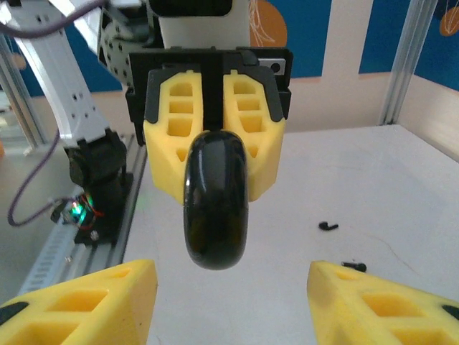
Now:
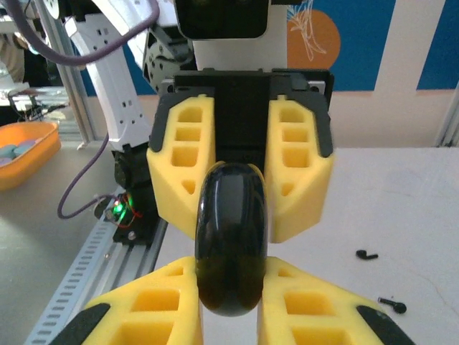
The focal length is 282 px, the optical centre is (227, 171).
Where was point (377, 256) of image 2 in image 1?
[337, 225]
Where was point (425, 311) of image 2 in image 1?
[382, 268]
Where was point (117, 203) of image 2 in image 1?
[75, 204]
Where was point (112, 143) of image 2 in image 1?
[65, 139]
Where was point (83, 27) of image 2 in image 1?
[19, 13]
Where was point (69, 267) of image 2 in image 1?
[28, 275]
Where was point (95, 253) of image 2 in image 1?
[56, 258]
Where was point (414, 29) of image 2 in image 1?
[351, 17]
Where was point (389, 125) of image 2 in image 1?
[337, 108]
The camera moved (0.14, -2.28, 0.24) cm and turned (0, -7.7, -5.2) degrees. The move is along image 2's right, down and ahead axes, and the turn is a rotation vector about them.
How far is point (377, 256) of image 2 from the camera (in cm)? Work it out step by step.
Match in image 1: (337, 225)
Lens distortion: small
Without the rotation = (337, 225) rotated by (0, 7.7, 5.2) degrees = (377, 241)
Shift in y = 241 - 256 = -15 px
Pixels from centre = 241 - 171 = 70 px
Depth = (focal length * move down - pixels from centre * move ahead) / shift = (282 * (-2.28) - 70 * 0.24) / (-15) = (-642.96 - 16.8) / (-15) = -659.76 / (-15) = 44.0 cm
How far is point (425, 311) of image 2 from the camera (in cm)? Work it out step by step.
Match in image 1: (382, 268)
Lens distortion: small
Without the rotation = (382, 268) rotated by (0, 7.7, 5.2) degrees = (425, 293)
Shift in y = 293 - 311 = -18 px
Pixels from centre = 293 - 171 = 122 px
Depth = (focal length * move down - pixels from centre * move ahead) / shift = (282 * (-2.28) - 122 * 0.24) / (-18) = (-642.96 - 29.28) / (-18) = -672.24 / (-18) = 37.3 cm
